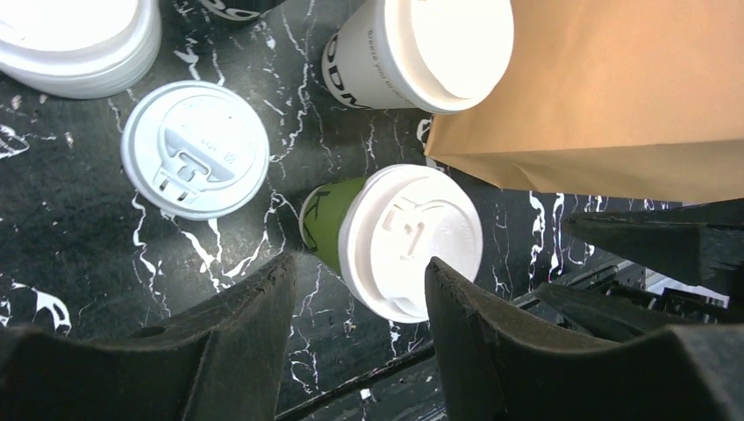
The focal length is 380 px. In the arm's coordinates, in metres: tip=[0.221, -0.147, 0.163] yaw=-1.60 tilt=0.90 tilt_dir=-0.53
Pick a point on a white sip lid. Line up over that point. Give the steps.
White sip lid: pixel (410, 241)
Going straight down, the gripper lands at: (255, 217)
Error right in the image: about 0.048 m
Error up in the image: about -0.003 m
Image right, in the arm's axes = (cos(yaw), sin(yaw)) = (cos(-1.60), sin(-1.60)) = (-0.029, -1.000)
Image up, in the arm's axes = (-sin(yaw), cos(yaw)) = (1.000, -0.029)
Move = error right * image right + error up * image up = 0.048 * (-0.029, -1.000) + (-0.003) * (1.000, -0.029) = (-0.004, -0.048) m
New position = tip + move = (0.221, -0.147) + (-0.004, -0.048) = (0.217, -0.195) m
Length of the move = sqrt((-0.004)^2 + (-0.048)^2) = 0.048 m
Lined up before the move (within 0.02 m)? 0.048 >= 0.02, so no
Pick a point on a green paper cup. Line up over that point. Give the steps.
Green paper cup: pixel (326, 222)
Going straight down, the gripper lands at: (255, 217)
Error right in the image: about 0.029 m
Error up in the image: about 0.002 m
Image right, in the arm's axes = (cos(yaw), sin(yaw)) = (cos(-1.60), sin(-1.60)) = (-0.029, -1.000)
Image up, in the arm's axes = (-sin(yaw), cos(yaw)) = (1.000, -0.029)
Move = error right * image right + error up * image up = 0.029 * (-0.029, -1.000) + 0.002 * (1.000, -0.029) = (0.001, -0.029) m
New position = tip + move = (0.221, -0.147) + (0.001, -0.029) = (0.222, -0.176) m
Length of the move = sqrt(0.001^2 + (-0.029)^2) = 0.029 m
Lined up before the move (within 0.02 m)? 0.029 >= 0.02, so no
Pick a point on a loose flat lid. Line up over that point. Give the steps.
Loose flat lid: pixel (195, 149)
Going straight down, the gripper lands at: (255, 217)
Error right in the image: about -0.041 m
Error up in the image: about 0.048 m
Image right, in the arm's axes = (cos(yaw), sin(yaw)) = (cos(-1.60), sin(-1.60)) = (-0.029, -1.000)
Image up, in the arm's axes = (-sin(yaw), cos(yaw)) = (1.000, -0.029)
Move = error right * image right + error up * image up = -0.041 * (-0.029, -1.000) + 0.048 * (1.000, -0.029) = (0.049, 0.040) m
New position = tip + move = (0.221, -0.147) + (0.049, 0.040) = (0.270, -0.107) m
Length of the move = sqrt(0.049^2 + 0.040^2) = 0.063 m
Lined up before the move (within 0.02 m)? 0.063 >= 0.02, so no
